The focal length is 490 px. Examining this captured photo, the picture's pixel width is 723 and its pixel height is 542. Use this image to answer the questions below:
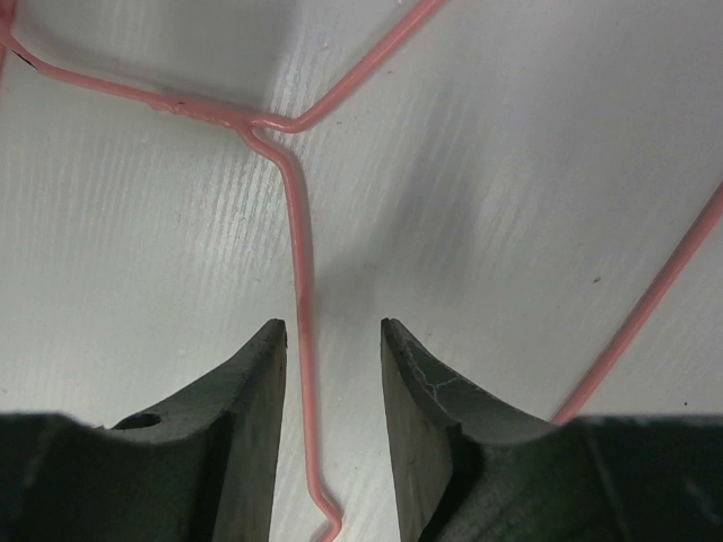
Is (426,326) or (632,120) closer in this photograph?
(632,120)

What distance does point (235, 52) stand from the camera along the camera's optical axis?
0.465 feet

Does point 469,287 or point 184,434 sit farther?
point 469,287

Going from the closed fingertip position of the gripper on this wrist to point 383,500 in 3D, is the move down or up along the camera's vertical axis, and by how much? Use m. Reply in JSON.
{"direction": "down", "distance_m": 0.073}

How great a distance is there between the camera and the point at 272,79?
0.470ft

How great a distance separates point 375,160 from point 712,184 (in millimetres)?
94

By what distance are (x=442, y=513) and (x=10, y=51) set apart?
18.0 centimetres

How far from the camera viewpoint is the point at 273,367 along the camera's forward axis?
4.61 inches

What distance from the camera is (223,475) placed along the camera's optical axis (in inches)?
2.57

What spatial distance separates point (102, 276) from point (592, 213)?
16.4 cm

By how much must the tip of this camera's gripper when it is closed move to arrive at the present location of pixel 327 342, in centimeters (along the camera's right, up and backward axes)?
(-0.3, -0.8, -2.1)

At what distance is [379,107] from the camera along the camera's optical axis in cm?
14.3

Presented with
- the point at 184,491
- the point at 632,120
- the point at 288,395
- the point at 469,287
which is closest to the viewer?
the point at 184,491

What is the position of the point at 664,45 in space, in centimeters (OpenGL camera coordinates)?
(7.9, 5.9, -13.0)

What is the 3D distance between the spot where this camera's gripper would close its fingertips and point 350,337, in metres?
0.021

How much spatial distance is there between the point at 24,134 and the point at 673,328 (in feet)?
0.718

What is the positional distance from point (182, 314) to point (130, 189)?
0.047 meters

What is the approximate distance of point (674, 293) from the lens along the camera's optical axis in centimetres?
15.1

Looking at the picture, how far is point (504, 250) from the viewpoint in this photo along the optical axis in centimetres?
15.2

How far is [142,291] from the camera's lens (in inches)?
6.77

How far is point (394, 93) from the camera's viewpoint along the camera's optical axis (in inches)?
5.54

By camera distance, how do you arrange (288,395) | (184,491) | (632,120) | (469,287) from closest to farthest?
(184,491), (632,120), (469,287), (288,395)

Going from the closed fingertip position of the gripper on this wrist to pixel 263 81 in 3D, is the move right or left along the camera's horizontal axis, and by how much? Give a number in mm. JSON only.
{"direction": "left", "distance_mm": 20}

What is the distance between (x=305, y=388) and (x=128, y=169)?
0.097 meters

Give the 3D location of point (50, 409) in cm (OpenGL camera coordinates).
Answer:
(-13.0, -5.8, -19.6)

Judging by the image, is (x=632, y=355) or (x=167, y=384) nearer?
(x=632, y=355)

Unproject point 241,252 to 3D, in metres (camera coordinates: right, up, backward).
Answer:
(-0.041, 0.006, -0.163)
